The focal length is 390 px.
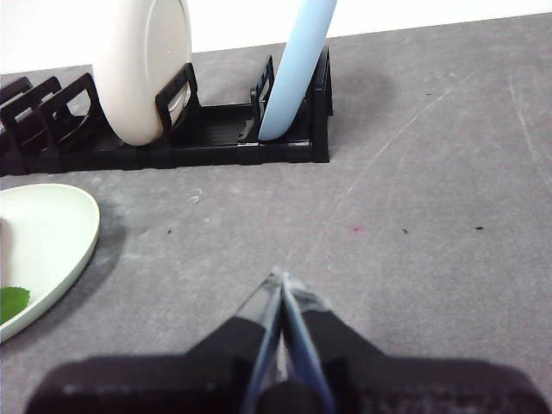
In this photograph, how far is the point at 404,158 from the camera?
375 millimetres

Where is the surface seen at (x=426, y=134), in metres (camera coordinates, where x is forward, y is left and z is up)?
(0.404, -0.148, 0.074)

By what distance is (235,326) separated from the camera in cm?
9.1

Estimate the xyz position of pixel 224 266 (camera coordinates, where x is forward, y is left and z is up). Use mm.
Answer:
(294, 44, -46)

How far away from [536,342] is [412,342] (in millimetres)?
66

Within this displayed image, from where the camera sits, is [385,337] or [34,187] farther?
[34,187]

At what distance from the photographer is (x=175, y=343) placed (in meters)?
0.247

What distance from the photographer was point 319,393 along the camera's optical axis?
76mm

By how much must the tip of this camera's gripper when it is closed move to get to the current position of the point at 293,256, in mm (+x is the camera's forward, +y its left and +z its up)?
(159, -8, -13)

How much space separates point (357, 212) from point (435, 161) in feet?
0.331

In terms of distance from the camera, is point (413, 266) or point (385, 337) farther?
point (413, 266)

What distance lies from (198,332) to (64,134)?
1.098 ft

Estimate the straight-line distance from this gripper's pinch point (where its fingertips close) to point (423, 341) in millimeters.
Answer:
133

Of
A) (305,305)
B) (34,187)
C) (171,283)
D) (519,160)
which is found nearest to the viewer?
(305,305)

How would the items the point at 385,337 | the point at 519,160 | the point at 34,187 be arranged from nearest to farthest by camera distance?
1. the point at 385,337
2. the point at 519,160
3. the point at 34,187

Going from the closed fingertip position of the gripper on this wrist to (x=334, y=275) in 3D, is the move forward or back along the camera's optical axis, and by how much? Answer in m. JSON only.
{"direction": "forward", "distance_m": 0.139}

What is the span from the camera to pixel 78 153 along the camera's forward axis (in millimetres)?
430

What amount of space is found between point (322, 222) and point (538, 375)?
0.561 ft

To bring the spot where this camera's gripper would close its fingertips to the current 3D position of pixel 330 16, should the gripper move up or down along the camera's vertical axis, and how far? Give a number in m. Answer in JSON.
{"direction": "up", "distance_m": 0.173}

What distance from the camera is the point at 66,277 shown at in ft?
0.900

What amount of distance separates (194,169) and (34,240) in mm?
159

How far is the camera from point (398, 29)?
2.277ft

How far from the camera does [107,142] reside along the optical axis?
18.80 inches

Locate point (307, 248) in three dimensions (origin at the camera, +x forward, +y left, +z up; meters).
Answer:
(0.297, -0.019, -0.033)

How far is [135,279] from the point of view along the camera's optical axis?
0.295 meters

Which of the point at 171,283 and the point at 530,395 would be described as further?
the point at 171,283

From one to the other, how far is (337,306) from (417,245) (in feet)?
0.260
